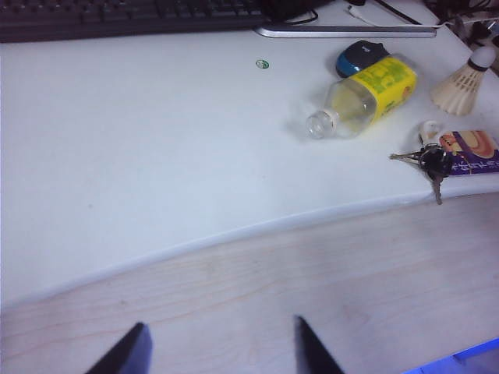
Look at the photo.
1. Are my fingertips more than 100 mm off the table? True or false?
true
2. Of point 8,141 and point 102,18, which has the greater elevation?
point 102,18
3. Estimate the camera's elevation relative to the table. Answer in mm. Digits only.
290
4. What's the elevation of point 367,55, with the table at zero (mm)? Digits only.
36
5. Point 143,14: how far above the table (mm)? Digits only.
26
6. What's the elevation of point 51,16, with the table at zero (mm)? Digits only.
24
